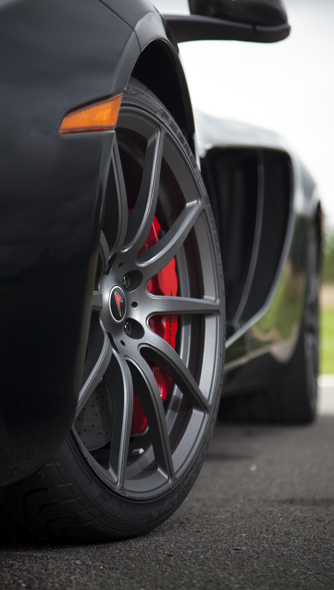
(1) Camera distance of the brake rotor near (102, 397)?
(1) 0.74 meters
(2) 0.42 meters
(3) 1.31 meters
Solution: (3) 1.31 meters
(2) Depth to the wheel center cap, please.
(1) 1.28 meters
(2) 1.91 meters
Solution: (1) 1.28 meters
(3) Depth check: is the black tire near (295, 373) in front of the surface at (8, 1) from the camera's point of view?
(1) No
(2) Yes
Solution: (1) No
